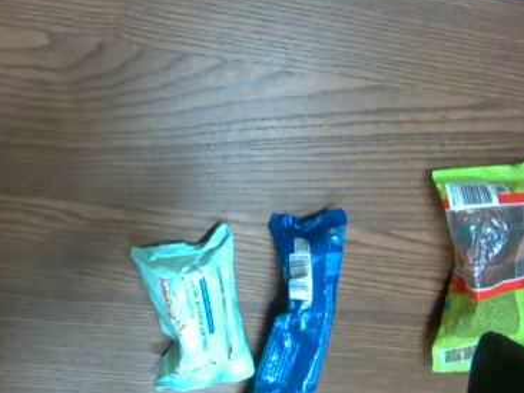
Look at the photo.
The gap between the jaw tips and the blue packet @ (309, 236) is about 27.8cm.
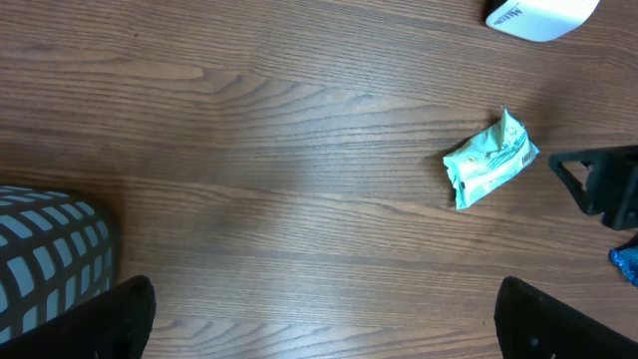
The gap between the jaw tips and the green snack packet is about 35.8cm.
